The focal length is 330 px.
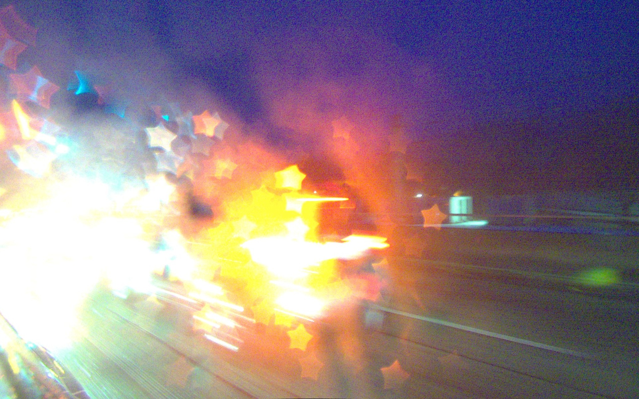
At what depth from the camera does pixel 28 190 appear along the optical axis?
50933 mm

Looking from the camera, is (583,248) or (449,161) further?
(449,161)

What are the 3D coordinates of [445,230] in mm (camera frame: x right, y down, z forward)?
(2956, 708, 7485)

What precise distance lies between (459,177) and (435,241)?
4181 centimetres

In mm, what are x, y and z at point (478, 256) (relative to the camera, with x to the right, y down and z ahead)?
(3425, 1175, 6954)

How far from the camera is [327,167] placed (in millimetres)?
62120

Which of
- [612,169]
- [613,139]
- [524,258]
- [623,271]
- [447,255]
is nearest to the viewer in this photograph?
[623,271]

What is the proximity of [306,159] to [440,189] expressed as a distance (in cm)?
2885

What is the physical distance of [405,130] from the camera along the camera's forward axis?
15046 mm

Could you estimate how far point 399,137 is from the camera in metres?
15.1

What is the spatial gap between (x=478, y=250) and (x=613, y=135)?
30931 mm

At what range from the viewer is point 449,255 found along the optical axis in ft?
23.8

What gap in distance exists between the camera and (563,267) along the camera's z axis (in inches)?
234

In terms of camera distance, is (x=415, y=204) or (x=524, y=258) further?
(x=415, y=204)

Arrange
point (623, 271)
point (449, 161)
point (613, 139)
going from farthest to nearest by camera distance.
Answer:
point (449, 161), point (613, 139), point (623, 271)

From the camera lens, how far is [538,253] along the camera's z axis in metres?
6.26

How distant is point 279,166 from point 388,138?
55.1 m

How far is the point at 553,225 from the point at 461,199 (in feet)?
110

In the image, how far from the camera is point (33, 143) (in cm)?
2219

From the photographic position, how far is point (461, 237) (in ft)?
23.7

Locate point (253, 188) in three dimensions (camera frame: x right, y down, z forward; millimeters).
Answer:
(-644, -104, 3521)

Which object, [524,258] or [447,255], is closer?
[524,258]

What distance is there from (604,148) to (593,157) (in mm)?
1222
